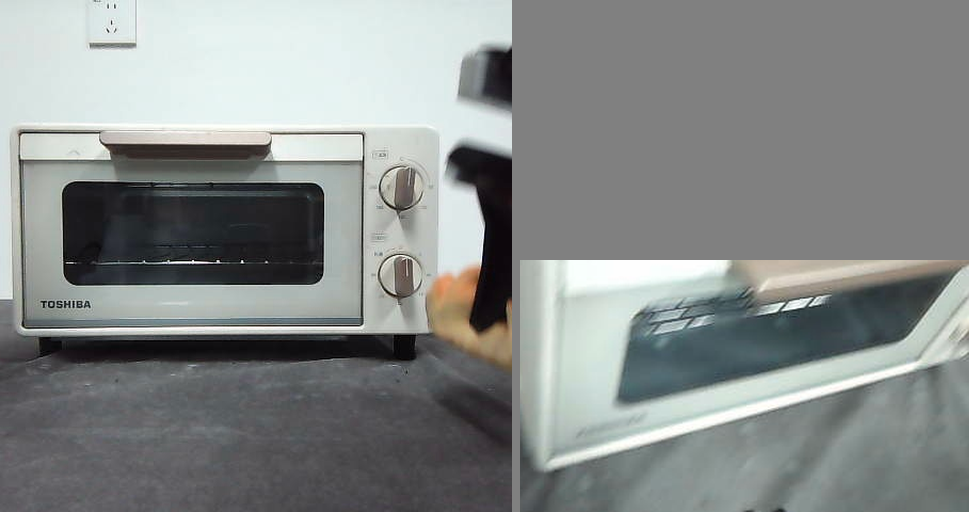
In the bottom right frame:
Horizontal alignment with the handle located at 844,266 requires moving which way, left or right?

Right.

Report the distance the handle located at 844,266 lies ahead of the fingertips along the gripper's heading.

171 mm.

